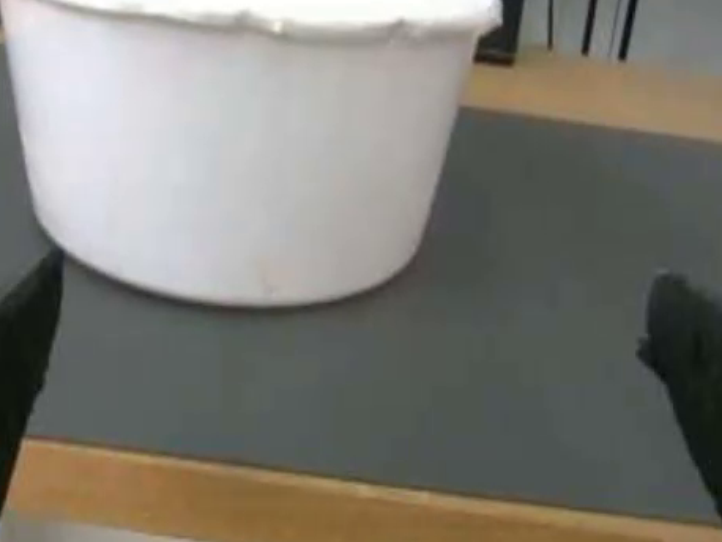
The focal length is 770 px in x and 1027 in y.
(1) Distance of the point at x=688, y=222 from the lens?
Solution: 47.1 cm
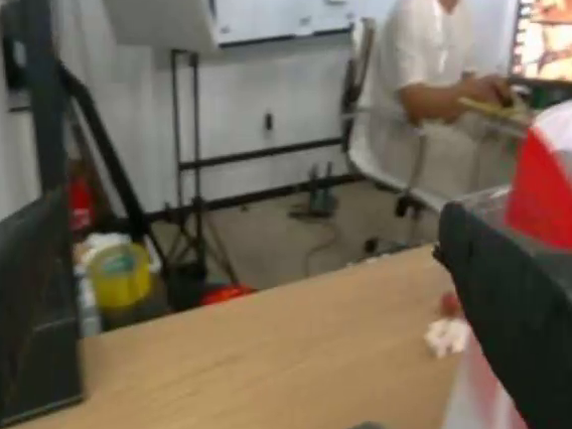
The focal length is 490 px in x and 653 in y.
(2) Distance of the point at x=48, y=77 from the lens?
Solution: 64.8 cm
